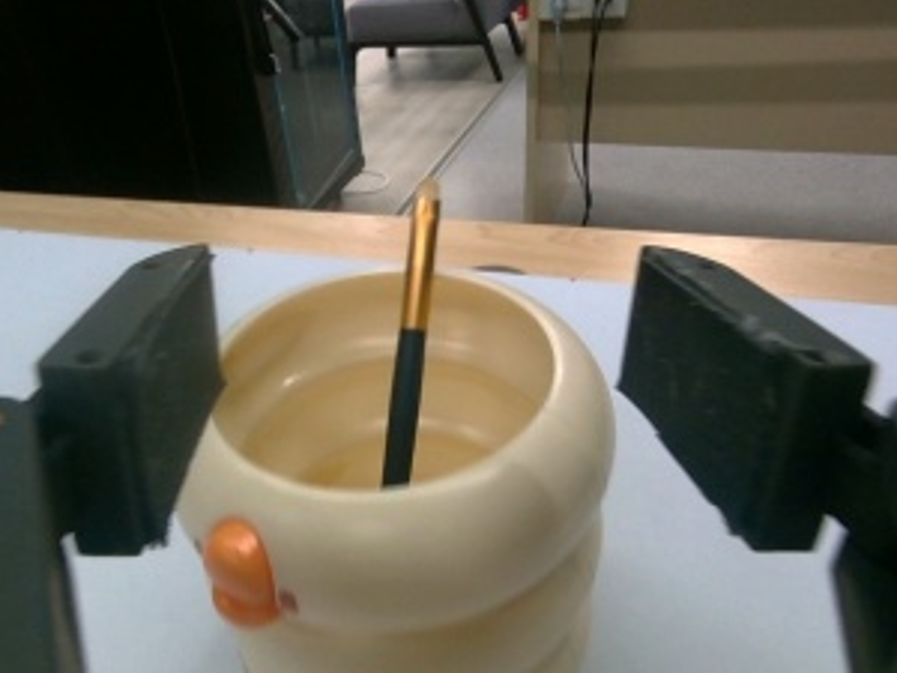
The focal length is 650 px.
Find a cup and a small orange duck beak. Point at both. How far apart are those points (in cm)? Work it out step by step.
Cup: pixel (429, 575), depth ~ 11.7 cm
Small orange duck beak: pixel (237, 560), depth ~ 11.7 cm
Difference in the image plane ~ 3.5 cm
Depth difference = 11.7 - 11.7 = 0.0 cm
Straight-line distance = sqrt(difference in the image plane**2 + depth difference**2) = sqrt(3.5**2 + 0.0**2) = 3.5 cm
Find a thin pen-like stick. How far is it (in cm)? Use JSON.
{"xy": [399, 462], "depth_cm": 14.2}
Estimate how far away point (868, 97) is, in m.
1.220
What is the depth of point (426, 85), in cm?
332.2
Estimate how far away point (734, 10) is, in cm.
122.2
